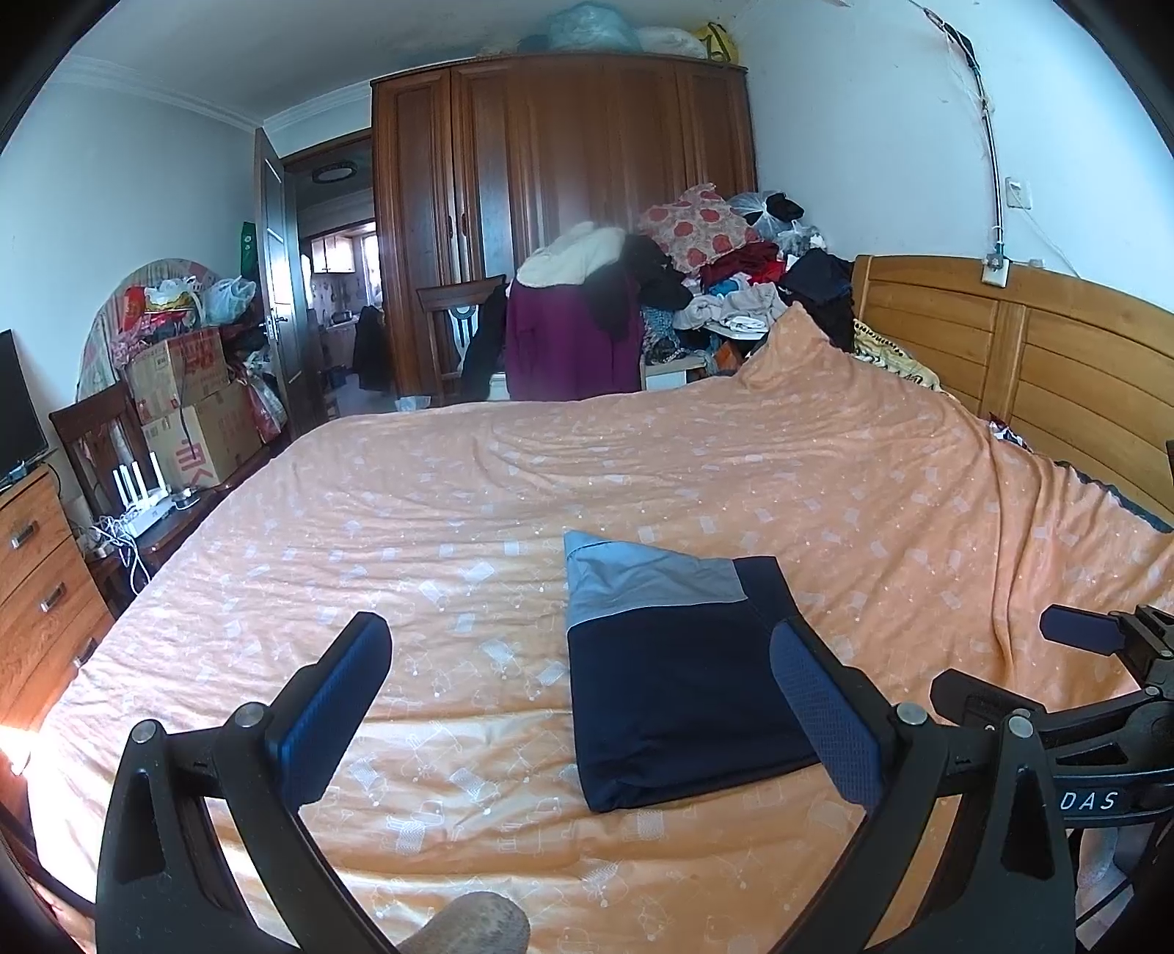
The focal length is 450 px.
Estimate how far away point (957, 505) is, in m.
0.585
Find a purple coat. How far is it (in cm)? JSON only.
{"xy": [560, 356], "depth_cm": 172.3}
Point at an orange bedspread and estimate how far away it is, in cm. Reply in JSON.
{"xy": [923, 541], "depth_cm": 55.2}
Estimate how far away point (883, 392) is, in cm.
97.9
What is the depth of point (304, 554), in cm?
58.6
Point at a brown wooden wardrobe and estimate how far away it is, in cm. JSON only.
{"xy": [499, 153], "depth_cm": 195.8}
